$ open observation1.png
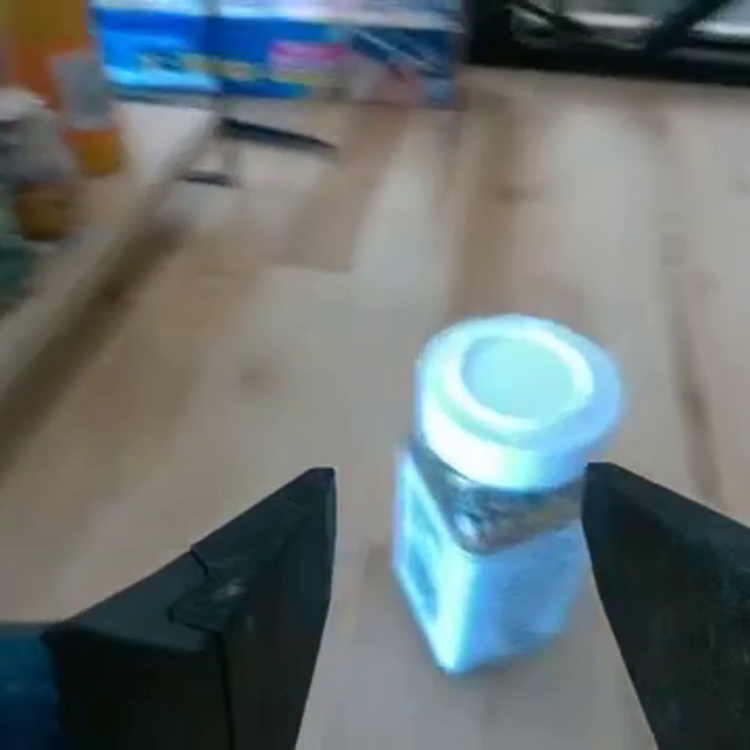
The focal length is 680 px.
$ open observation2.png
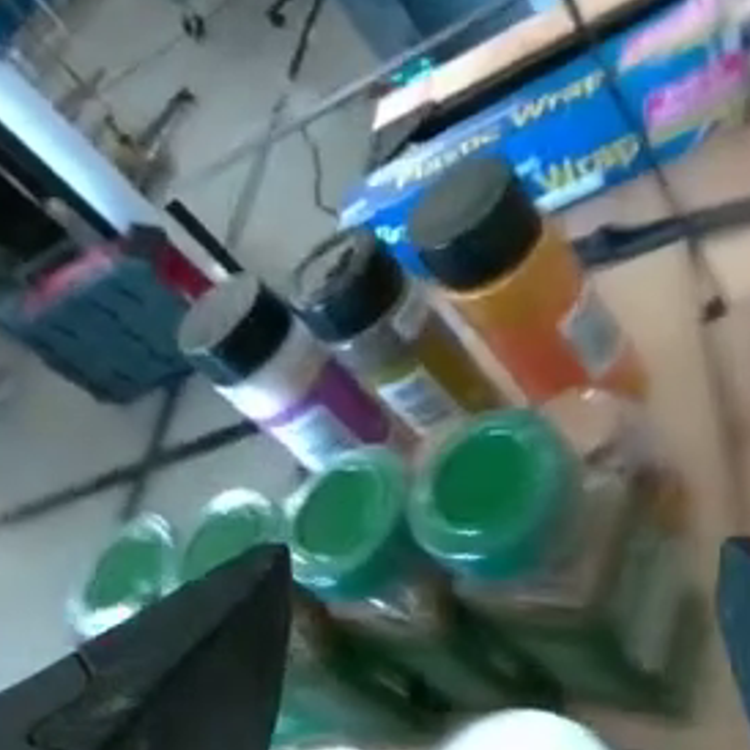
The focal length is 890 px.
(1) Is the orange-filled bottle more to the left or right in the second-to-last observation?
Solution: left
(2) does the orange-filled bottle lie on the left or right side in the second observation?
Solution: right
